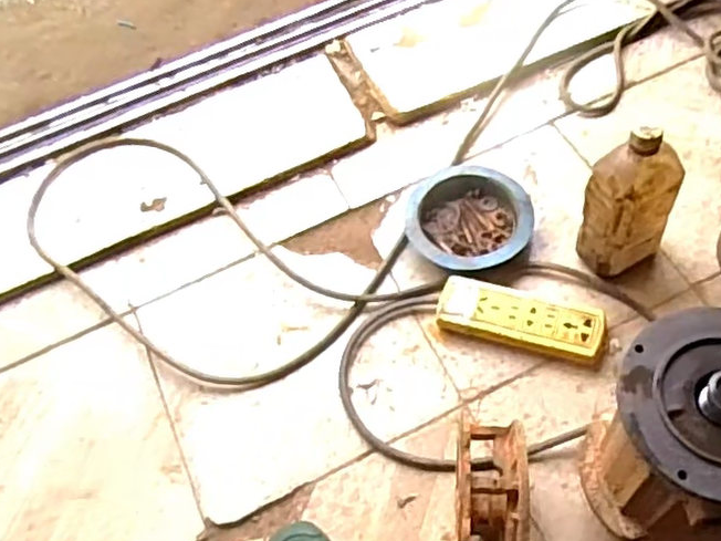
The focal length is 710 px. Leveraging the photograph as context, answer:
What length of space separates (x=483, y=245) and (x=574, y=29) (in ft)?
1.30

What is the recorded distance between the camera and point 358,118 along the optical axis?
1.02 meters

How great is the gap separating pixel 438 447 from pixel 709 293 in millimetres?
361

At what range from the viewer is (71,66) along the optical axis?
3.616 feet

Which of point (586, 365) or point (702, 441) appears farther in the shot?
point (586, 365)

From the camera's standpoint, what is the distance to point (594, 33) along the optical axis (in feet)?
3.37

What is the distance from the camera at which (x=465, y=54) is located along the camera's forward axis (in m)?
1.06

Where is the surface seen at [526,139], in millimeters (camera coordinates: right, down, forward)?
(229, -179, 971)

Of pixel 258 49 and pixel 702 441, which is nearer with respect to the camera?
pixel 702 441

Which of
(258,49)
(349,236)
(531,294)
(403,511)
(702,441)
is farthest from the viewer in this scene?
(258,49)

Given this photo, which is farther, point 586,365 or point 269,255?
point 269,255

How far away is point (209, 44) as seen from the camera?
113.5 centimetres

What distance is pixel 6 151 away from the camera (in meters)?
1.04

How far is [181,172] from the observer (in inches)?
39.34

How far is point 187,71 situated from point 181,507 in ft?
2.12

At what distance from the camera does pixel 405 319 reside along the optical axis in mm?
844

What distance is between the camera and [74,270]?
3.076ft

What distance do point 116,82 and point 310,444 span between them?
638mm

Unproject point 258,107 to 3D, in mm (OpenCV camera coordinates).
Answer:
(-148, -237, 1057)

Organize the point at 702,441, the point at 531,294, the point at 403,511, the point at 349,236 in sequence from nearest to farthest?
the point at 702,441
the point at 403,511
the point at 531,294
the point at 349,236

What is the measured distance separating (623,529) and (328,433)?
12.62 inches

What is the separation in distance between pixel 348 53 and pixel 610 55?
38.6cm

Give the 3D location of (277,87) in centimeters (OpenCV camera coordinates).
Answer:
(-12.3, -27.1, 107.2)
